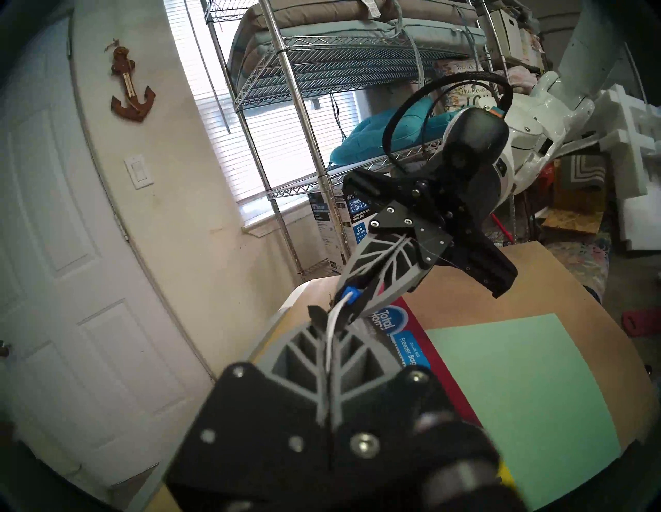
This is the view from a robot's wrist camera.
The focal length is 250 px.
the slider at (349, 296) depth - 0.144 m
d_depth(the spot at pixel (246, 194), the spot at pixel (228, 382)) - 1.021 m
the spot at pixel (124, 42) z distance from camera - 0.672 m
